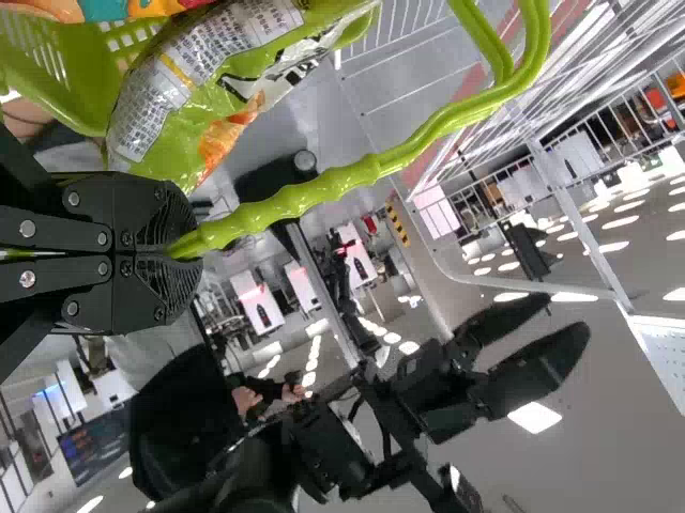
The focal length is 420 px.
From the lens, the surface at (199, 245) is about 0.18 m away.
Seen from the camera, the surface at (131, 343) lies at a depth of 1.38 m.
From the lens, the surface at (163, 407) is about 1.35 m away.
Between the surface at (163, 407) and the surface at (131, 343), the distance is 0.24 m.
